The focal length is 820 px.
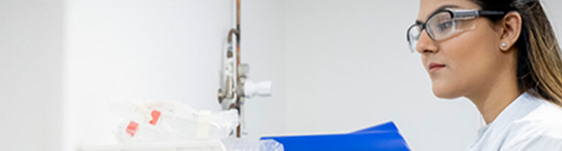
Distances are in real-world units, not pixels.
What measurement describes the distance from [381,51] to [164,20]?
4.29 ft

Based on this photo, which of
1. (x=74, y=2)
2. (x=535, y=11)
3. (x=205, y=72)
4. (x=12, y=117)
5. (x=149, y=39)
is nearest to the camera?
(x=12, y=117)

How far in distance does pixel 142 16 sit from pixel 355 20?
144 centimetres

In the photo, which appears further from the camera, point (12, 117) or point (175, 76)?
point (175, 76)

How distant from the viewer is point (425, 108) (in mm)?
3160

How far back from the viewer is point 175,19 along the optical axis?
86.9 inches

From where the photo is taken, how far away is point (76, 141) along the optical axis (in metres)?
1.63

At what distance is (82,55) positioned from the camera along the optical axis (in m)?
1.68

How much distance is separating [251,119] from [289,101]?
0.60m

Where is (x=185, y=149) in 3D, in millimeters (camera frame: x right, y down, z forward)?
(-164, 128, 1423)

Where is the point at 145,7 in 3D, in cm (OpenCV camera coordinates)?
(-33, -16, 200)

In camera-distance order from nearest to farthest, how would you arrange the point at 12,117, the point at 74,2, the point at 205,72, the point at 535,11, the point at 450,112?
the point at 12,117 → the point at 535,11 → the point at 74,2 → the point at 205,72 → the point at 450,112

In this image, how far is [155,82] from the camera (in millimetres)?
2050

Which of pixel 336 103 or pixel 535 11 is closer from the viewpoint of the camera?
pixel 535 11

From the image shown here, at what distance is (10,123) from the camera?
23cm

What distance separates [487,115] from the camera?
123 centimetres

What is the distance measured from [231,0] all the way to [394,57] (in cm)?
82

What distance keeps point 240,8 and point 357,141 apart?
1.11 metres

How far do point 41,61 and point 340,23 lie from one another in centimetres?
309

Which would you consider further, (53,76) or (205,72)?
(205,72)

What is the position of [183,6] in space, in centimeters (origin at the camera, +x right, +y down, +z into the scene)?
(-27, -19, 227)

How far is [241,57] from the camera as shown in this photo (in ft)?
8.99

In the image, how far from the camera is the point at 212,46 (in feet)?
8.20
